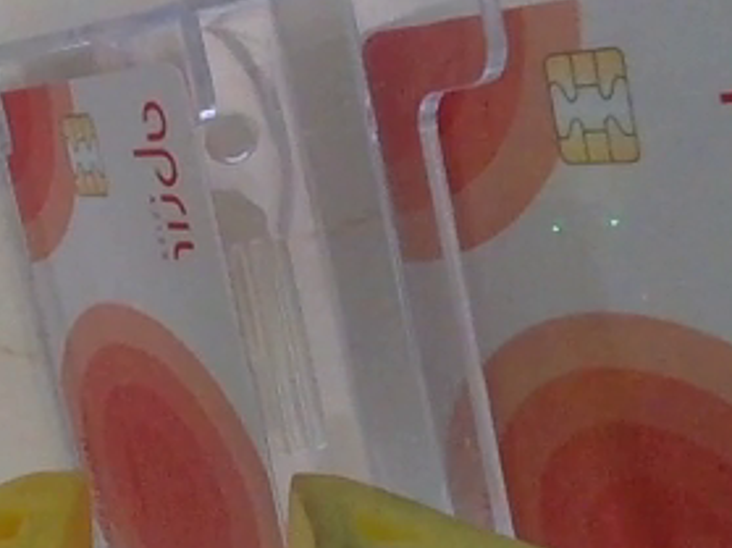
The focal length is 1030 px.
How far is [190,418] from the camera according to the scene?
0.435ft

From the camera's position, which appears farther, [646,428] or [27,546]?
[646,428]

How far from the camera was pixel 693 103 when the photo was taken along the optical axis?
94 mm

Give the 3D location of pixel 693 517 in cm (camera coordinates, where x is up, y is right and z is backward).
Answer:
(-2.3, 3.1, -11.2)

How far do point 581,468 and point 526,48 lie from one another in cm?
4.5

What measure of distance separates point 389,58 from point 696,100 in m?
0.03

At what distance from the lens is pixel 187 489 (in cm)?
13.9

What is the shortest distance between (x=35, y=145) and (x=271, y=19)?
0.04 metres

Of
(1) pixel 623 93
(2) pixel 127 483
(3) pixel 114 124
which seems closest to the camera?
(1) pixel 623 93

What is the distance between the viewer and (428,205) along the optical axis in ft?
0.38

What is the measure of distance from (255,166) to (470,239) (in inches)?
2.17

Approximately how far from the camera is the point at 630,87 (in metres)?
0.10

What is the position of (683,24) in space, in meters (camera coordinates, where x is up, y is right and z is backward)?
(0.021, 0.027, -0.091)

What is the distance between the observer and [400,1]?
16.0 cm

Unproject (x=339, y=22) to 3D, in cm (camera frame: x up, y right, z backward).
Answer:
(3.9, -0.4, -15.7)

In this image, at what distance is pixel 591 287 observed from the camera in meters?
0.11

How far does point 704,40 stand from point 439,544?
4.7 cm

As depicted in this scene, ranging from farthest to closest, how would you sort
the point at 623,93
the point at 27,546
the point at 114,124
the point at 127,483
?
the point at 127,483 > the point at 114,124 > the point at 623,93 > the point at 27,546

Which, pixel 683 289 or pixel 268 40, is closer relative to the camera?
pixel 683 289

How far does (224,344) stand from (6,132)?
5.8 centimetres

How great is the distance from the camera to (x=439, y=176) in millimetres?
114

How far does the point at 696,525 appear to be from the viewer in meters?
0.11

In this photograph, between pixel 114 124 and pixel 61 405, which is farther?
pixel 61 405
